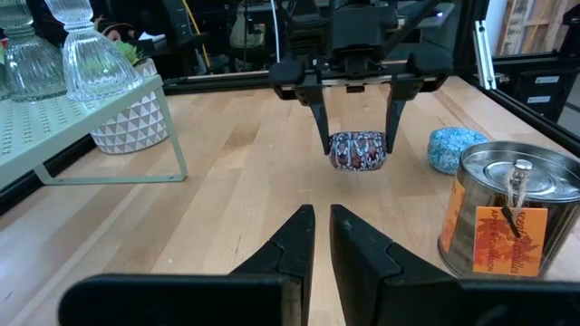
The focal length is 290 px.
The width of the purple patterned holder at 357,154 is 57mm.
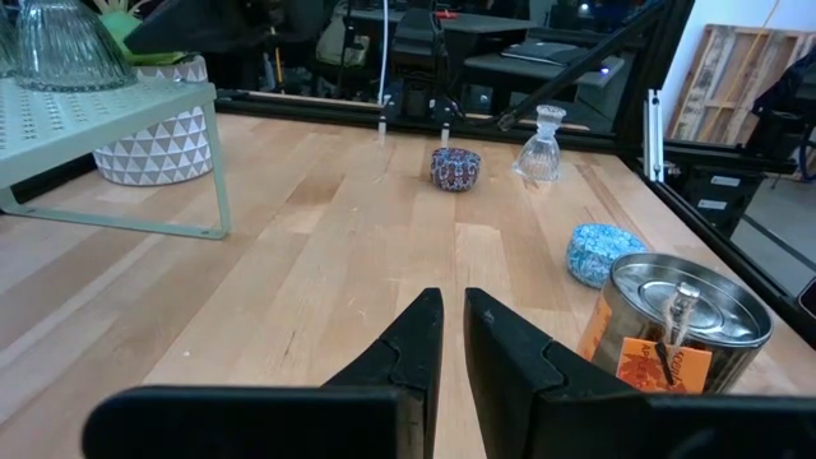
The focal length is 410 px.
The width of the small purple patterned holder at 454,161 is 58mm.
